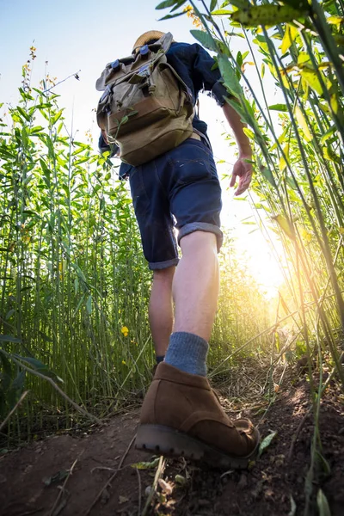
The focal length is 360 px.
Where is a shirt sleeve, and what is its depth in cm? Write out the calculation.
Location: (210, 75)
Endpoints: (195, 44), (224, 104)
Size in pixels = √((224 − 195)² + (104 − 44)²) = 67 px
Physical size ≈ 25.5 cm
Distance from the camera = focal length × physical size ÷ size in pixels = 360 × 25.5 ÷ 67 = 137.0 cm
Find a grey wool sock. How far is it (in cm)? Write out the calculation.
Location: (187, 353)
Endpoints: (170, 336), (205, 371)
Size in pixels = √((205 − 170)² + (371 − 336)²) = 49 px
Physical size ≈ 12.2 cm
Distance from the camera = focal length × physical size ÷ size in pixels = 360 × 12.2 ÷ 49 = 89.6 cm
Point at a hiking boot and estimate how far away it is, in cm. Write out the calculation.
Location: (193, 422)
Endpoints: (146, 395), (252, 458)
Size in pixels = √((252 − 146)² + (458 − 395)²) = 123 px
Physical size ≈ 28.4 cm
Distance from the camera = focal length × physical size ÷ size in pixels = 360 × 28.4 ÷ 123 = 83.1 cm
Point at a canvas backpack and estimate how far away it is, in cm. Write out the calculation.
Location: (144, 103)
Endpoints: (141, 163), (146, 45)
Size in pixels = √((146 − 141)² + (163 − 45)²) = 118 px
Physical size ≈ 41.1 cm
Distance from the camera = focal length × physical size ÷ size in pixels = 360 × 41.1 ÷ 118 = 125.4 cm
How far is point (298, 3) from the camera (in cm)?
57.0
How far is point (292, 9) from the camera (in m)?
0.57
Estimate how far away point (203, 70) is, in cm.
139.0
